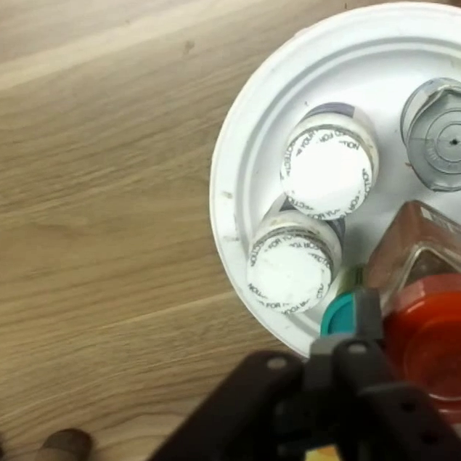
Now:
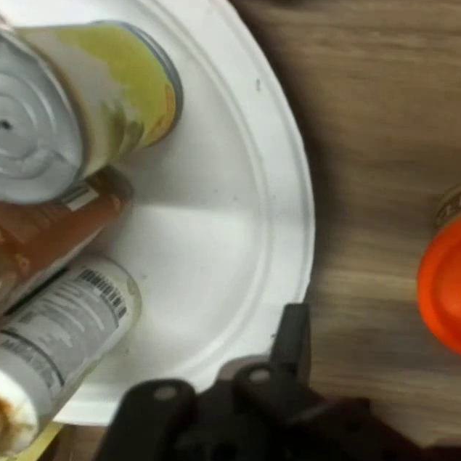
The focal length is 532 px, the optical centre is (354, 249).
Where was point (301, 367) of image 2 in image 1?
on the gripper
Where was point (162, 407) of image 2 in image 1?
on the gripper
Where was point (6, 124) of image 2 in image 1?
[455, 141]
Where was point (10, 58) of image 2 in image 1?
[455, 100]
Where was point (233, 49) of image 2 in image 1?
out of view
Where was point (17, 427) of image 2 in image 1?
out of view
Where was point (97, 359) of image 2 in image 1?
out of view
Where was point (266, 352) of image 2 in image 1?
out of view
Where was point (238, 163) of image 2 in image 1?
out of view
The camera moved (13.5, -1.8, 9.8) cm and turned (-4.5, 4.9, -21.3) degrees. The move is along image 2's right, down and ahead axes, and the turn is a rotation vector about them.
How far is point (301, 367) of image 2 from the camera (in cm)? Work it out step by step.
Same point in image 1: it moves with the camera, so can't triangulate
Depth ≈ 13.0 cm
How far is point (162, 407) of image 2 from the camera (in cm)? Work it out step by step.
Same point in image 1: it moves with the camera, so can't triangulate
Depth ≈ 10.2 cm
